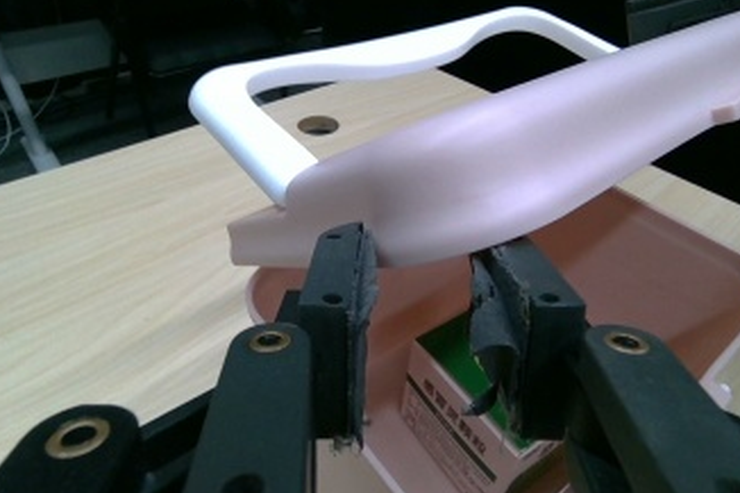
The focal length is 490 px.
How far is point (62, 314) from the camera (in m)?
0.35
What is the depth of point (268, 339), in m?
0.07
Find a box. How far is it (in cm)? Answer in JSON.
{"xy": [484, 457], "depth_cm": 23.6}
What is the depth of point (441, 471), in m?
0.28
